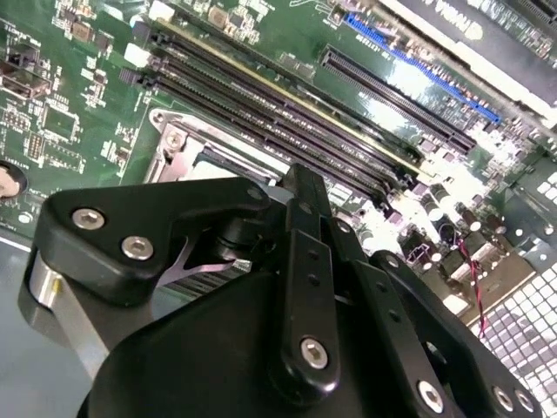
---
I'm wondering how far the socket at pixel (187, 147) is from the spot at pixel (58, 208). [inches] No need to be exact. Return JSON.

{"value_in": 5}

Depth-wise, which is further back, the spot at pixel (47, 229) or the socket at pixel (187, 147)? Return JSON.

{"value": "socket at pixel (187, 147)"}

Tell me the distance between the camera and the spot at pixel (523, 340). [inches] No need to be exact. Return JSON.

{"value_in": 7}

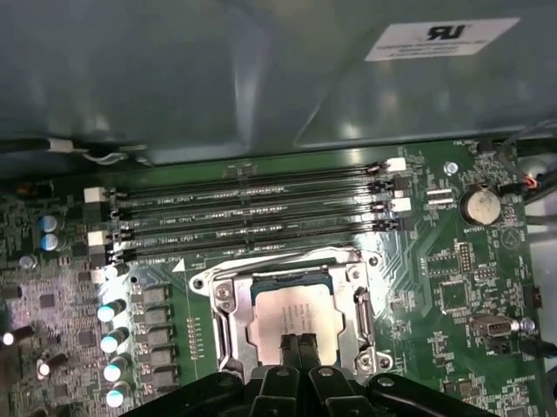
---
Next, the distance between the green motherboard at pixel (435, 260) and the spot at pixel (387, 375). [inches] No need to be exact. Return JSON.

{"value_in": 4}

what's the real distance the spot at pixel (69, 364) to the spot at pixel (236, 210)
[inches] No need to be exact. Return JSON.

{"value_in": 5}

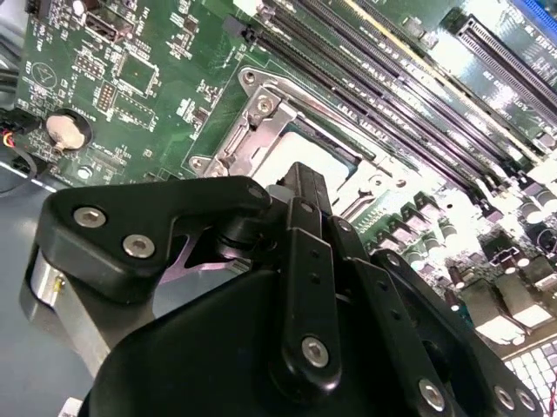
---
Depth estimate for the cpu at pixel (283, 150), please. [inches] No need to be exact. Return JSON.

{"value_in": 7}

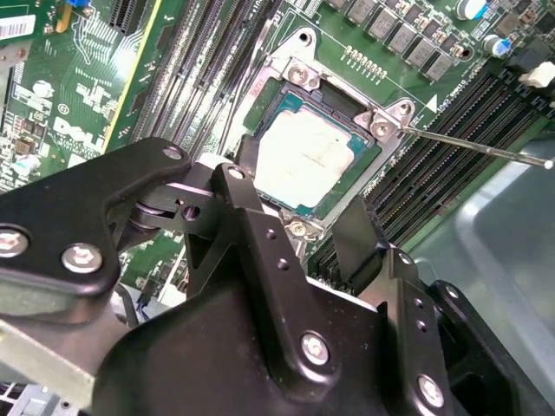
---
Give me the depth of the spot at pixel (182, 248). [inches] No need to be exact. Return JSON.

{"value_in": 8}

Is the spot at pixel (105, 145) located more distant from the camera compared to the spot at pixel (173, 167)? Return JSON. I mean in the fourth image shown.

{"value": true}

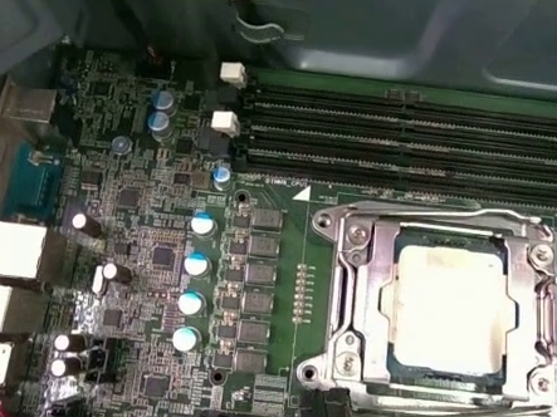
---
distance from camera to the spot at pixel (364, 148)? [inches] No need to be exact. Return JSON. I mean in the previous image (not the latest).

{"value_in": 7}

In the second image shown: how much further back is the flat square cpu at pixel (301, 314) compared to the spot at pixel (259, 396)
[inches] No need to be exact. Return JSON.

{"value_in": 3}

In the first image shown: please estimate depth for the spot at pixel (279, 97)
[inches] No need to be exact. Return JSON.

{"value_in": 7}

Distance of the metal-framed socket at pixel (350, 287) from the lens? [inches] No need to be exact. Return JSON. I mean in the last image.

{"value_in": 7}

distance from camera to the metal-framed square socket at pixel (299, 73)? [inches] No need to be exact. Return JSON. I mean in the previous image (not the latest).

{"value_in": 6}

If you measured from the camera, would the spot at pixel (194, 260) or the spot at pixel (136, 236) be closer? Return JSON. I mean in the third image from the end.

{"value": "spot at pixel (136, 236)"}

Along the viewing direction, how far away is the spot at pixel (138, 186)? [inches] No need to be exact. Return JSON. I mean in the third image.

{"value_in": 4}

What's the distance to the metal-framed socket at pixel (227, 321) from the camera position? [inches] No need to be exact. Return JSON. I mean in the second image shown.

{"value_in": 7}

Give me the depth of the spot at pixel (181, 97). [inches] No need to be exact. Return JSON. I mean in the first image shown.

{"value_in": 7}

